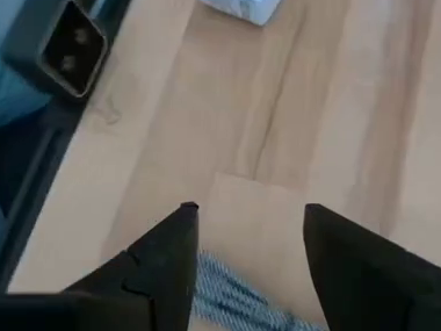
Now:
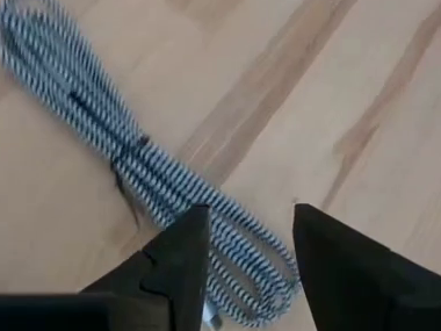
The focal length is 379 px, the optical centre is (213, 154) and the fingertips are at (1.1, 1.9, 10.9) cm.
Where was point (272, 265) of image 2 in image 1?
out of view
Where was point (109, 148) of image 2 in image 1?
out of view
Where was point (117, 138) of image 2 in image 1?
[270, 327]
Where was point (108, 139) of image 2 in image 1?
out of view
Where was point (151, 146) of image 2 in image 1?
[297, 322]
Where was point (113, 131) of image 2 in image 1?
[263, 322]
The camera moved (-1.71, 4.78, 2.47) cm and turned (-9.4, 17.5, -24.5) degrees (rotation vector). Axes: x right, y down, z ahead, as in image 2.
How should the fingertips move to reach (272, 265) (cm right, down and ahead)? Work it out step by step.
Match in image 1: out of view, so can't triangulate
Depth by eye ≈ 16.3 cm
Right of the camera = (x - centre x) · depth / focal length = (272 - 213) · 16.3 / 379 = 2.5 cm
Down from the camera = (y - centre y) · depth / focal length = (265 - 154) · 16.3 / 379 = 4.8 cm
Offset = (right, down, depth) - fingertips = (2.5, 4.8, 16.3) - (1.1, 1.9, 10.9) = (1.4, 2.9, 5.4) cm
Is that point where the fingertips would close? no
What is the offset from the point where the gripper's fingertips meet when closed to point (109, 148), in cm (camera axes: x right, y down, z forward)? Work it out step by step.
Match in image 1: out of view, so can't triangulate
Depth by eye ≈ 15.2 cm
Right of the camera = (x - centre x) · depth / focal length = (109 - 213) · 15.2 / 379 = -4.2 cm
Down from the camera = (y - centre y) · depth / focal length = (148 - 154) · 15.2 / 379 = -0.2 cm
Offset = (right, down, depth) - fingertips = (-4.2, -0.2, 15.2) - (1.1, 1.9, 10.9) = (-5.3, -2.1, 4.3) cm
Is that point where the fingertips would close? no
